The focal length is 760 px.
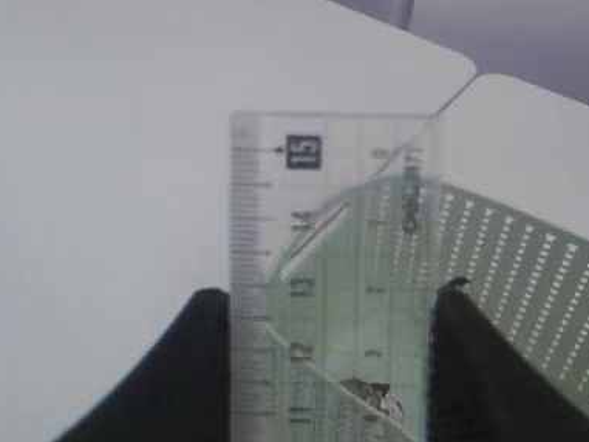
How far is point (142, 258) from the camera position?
464 mm

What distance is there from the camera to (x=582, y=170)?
587 millimetres

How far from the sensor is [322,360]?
0.117 metres

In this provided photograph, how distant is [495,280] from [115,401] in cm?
35.6

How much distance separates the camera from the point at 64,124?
1.814 ft

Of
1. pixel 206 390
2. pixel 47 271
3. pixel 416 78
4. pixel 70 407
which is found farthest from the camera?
pixel 416 78

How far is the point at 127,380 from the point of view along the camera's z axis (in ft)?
0.306

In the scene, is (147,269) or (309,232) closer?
(309,232)

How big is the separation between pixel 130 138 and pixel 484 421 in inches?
19.28

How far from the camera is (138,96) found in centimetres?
59.1

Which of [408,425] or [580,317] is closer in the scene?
[408,425]

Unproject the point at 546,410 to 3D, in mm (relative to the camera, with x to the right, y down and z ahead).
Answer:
(28, 21, 86)

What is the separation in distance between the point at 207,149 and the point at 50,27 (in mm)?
214

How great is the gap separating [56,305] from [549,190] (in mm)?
352

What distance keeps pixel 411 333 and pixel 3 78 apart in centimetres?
54.3

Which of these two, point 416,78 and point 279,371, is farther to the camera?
point 416,78

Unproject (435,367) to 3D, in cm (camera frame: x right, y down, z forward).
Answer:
(2.0, 2.1, 11.2)

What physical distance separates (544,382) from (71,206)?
43.3 centimetres

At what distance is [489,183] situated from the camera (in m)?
0.560

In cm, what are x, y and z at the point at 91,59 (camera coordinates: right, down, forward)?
(-16.7, -13.3, 62.3)

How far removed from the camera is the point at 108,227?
1.576 ft

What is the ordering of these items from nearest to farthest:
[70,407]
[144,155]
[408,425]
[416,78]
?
[408,425]
[70,407]
[144,155]
[416,78]

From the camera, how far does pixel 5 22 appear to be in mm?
650
